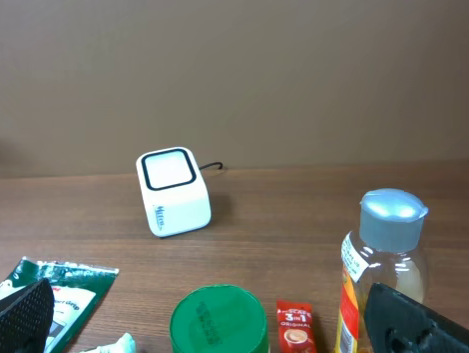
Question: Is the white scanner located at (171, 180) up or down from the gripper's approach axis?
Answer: In the gripper frame, the vertical direction toward the white scanner located at (171, 180) is down.

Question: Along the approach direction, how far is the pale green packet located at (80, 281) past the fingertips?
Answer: Ignoring sideways offset, the pale green packet located at (80, 281) is ahead of the fingertips along the gripper's axis by 22.6 cm.

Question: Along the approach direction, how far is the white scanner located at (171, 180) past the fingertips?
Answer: Ignoring sideways offset, the white scanner located at (171, 180) is ahead of the fingertips along the gripper's axis by 34.3 cm.

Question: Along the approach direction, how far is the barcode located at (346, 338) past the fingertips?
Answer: Ignoring sideways offset, the barcode located at (346, 338) is ahead of the fingertips along the gripper's axis by 8.6 cm.

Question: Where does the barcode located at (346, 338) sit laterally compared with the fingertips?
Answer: The sideways correction needed to align the end effector with the barcode located at (346, 338) is 9.5 cm right.

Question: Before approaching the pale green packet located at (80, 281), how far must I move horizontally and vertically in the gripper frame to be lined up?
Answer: The in-plane displacement from the gripper axis to the pale green packet located at (80, 281) amounts to 15.5 cm left and 19.9 cm down.

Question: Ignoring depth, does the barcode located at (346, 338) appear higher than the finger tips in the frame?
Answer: No.

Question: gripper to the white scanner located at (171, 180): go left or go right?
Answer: The white scanner located at (171, 180) is positioned to the gripper's left.

